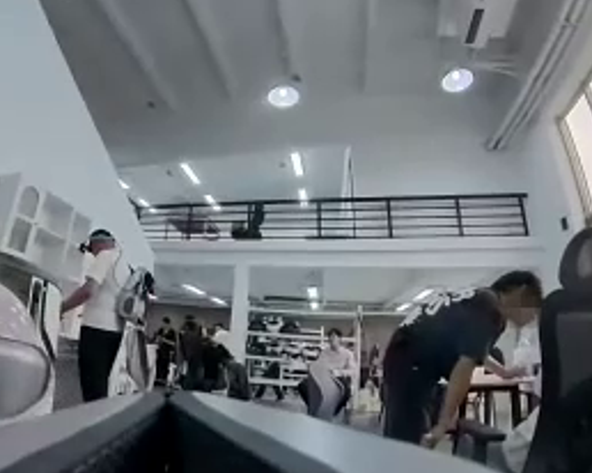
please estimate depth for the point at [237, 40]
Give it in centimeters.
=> Approximately 593 cm
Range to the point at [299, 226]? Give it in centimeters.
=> Approximately 699 cm
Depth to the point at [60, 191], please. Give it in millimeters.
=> Approximately 2709 mm
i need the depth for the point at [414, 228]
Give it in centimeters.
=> Approximately 648 cm
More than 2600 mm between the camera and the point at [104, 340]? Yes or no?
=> No
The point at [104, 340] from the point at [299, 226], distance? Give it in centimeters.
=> Approximately 522 cm
